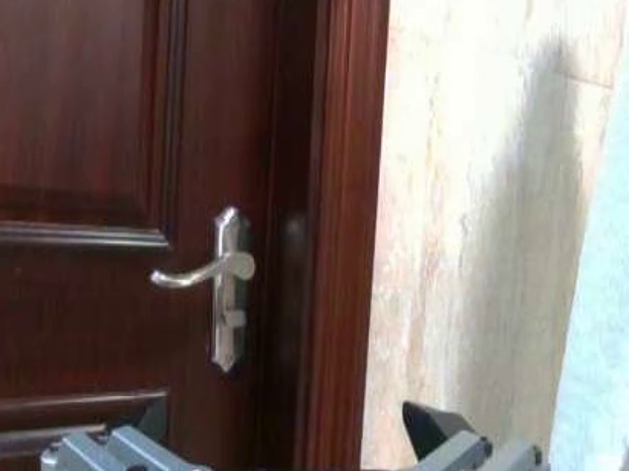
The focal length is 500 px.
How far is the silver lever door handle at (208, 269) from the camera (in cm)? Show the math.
Actual size ≈ 11.8 cm
Edges: (150, 277), (255, 264)
Apparent size = sqrt((255 - 150)^2 + (277 - 264)^2) = 106 px
Distance = focal length * actual size / apparent size = 500 * 11.8 / 106 = 55.7 cm
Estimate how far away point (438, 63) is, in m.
0.594
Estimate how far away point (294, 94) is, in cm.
57.5
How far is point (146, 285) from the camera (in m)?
0.564
